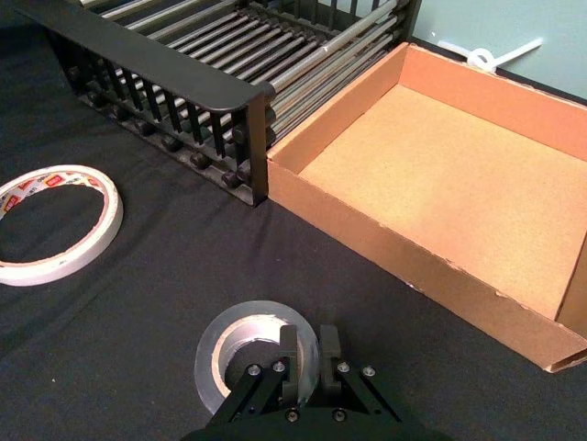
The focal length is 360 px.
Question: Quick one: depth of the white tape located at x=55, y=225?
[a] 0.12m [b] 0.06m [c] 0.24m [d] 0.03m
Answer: c

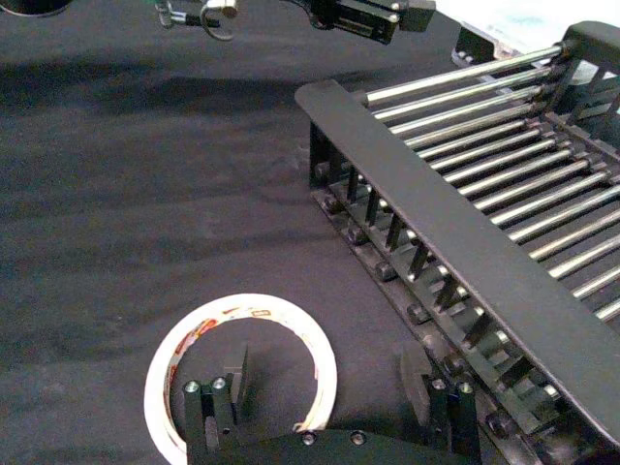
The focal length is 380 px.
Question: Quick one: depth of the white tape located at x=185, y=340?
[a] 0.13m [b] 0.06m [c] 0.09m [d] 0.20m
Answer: d

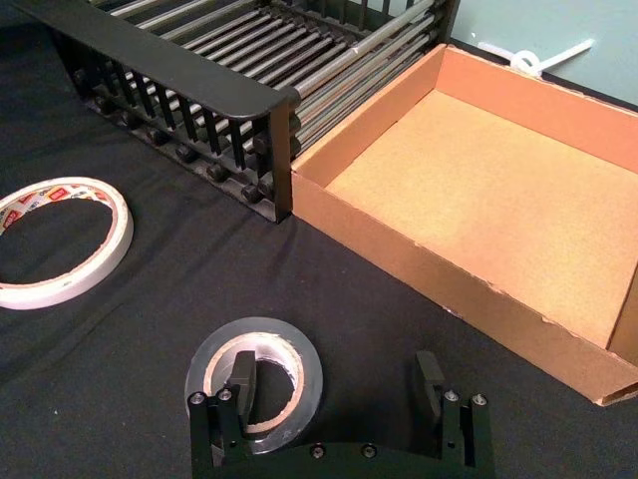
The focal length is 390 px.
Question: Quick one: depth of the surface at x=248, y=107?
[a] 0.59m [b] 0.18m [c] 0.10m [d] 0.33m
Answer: b

